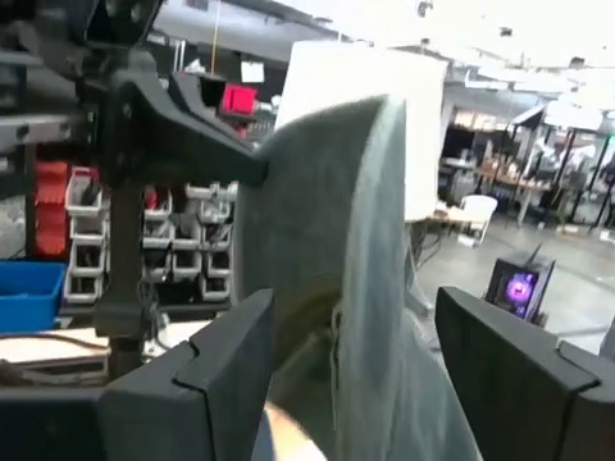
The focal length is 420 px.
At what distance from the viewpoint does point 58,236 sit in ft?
7.958

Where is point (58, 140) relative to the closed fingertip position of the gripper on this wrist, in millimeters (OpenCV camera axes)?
(-116, -57, 63)

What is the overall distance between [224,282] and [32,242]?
114.3cm

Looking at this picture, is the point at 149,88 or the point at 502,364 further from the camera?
the point at 149,88

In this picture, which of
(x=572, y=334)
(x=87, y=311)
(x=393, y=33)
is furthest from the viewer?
(x=393, y=33)

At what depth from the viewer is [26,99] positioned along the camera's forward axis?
0.159m

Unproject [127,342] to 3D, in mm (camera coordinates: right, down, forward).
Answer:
(-292, 182, 670)

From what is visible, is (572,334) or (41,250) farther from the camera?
(572,334)

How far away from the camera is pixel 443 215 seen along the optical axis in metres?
3.148

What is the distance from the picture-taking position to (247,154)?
0.196 m

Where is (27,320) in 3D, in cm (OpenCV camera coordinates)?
(-141.1, 45.5, 207.7)

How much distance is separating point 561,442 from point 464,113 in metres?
6.139

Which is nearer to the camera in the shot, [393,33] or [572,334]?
[572,334]

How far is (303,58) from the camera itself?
549 millimetres

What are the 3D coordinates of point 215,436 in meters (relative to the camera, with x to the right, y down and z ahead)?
(-0.014, 0.031, 0.062)

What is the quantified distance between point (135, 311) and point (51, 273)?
202.8 cm

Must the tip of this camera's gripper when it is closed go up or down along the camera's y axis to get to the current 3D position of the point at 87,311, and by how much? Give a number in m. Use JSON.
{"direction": "down", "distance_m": 0.407}

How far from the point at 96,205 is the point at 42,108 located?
2.179m

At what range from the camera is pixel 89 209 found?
209.5 centimetres

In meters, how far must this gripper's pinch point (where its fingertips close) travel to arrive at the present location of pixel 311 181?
0.087

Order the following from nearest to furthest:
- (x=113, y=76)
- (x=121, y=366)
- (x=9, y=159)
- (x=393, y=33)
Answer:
(x=9, y=159) < (x=113, y=76) < (x=121, y=366) < (x=393, y=33)

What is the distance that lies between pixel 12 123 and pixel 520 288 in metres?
2.627

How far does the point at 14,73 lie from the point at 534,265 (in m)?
2.726

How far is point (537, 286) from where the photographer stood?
7.615 ft

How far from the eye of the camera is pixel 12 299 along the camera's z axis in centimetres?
202.5

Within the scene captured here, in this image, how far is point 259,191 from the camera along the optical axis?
20.1cm

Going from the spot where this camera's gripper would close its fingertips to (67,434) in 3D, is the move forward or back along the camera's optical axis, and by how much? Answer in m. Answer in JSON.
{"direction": "back", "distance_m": 0.073}
